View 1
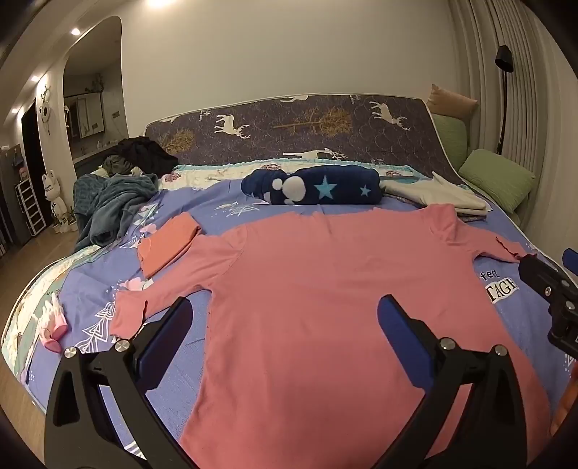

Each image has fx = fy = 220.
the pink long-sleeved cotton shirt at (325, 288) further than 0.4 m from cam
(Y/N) N
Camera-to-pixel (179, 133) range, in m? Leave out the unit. 1.220
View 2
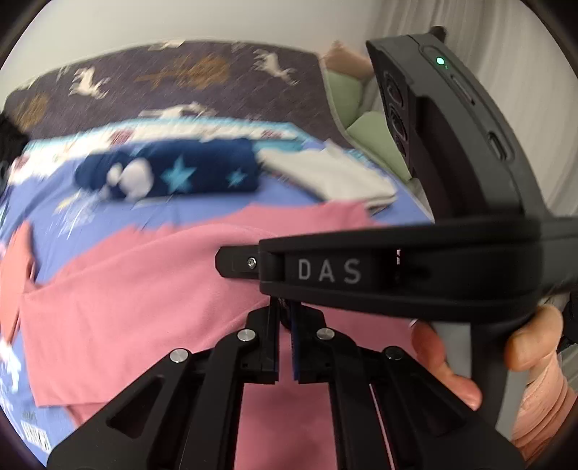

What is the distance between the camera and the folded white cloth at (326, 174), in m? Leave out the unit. 0.397
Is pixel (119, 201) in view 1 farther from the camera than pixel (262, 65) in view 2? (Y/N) N
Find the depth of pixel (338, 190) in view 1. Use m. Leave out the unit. 0.507
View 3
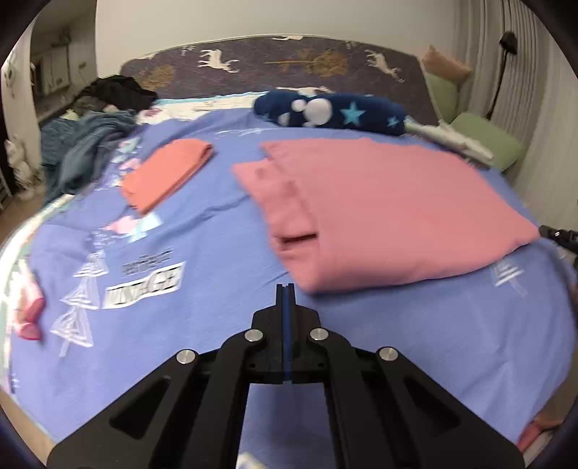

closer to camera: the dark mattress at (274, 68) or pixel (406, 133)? pixel (406, 133)
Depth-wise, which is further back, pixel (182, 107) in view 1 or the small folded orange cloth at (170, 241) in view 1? pixel (182, 107) in view 1
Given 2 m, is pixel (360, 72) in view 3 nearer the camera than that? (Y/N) Y
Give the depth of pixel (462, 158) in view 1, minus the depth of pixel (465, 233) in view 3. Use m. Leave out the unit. 0.904
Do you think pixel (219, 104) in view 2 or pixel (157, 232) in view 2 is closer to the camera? pixel (157, 232) in view 2
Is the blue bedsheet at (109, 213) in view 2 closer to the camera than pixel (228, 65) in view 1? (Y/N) Y
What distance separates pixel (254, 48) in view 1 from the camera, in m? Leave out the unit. 1.085
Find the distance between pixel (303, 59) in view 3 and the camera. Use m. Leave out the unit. 0.928
